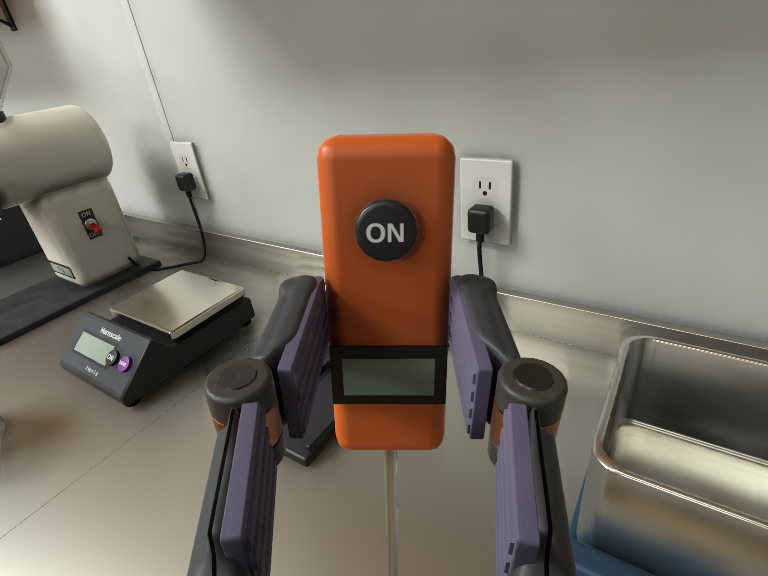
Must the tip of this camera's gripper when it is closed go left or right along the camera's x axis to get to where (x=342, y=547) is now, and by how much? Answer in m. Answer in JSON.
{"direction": "left", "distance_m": 0.038}

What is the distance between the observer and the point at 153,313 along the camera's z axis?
675mm

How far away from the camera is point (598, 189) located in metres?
0.52

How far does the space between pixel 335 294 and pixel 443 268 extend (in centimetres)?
3.4

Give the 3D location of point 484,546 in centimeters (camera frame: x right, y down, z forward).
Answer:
(8.8, 22.6, 39.7)

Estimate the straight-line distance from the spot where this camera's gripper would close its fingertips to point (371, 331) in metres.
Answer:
0.01

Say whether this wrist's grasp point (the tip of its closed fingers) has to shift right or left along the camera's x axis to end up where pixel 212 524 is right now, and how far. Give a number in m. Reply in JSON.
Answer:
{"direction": "left", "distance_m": 0.029}

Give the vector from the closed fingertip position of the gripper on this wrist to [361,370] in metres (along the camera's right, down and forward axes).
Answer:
(-0.008, 0.013, 0.013)

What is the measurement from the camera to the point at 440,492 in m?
0.45

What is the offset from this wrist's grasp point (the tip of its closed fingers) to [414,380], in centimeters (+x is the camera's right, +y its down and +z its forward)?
(0.9, 1.7, 1.4)

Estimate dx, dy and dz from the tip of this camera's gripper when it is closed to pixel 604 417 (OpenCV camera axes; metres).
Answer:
(0.146, 0.073, 0.168)

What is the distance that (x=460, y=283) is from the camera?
0.443ft

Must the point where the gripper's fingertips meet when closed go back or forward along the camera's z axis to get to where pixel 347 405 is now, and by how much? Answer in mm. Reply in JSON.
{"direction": "forward", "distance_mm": 20}

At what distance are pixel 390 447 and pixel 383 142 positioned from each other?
0.341 ft

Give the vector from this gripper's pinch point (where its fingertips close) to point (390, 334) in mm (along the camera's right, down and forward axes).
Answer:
(1, 1, 9)

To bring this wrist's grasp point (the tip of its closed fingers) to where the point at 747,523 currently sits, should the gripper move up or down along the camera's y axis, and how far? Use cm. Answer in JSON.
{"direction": "down", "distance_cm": 10.9}

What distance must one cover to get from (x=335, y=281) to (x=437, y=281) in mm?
31

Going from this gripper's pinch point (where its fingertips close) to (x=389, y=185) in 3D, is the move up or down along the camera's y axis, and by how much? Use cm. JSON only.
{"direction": "up", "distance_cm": 4.2}

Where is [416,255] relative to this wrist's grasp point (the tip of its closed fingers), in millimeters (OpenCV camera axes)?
(9, -23, -1)

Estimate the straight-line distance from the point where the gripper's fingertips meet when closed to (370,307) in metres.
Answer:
0.01
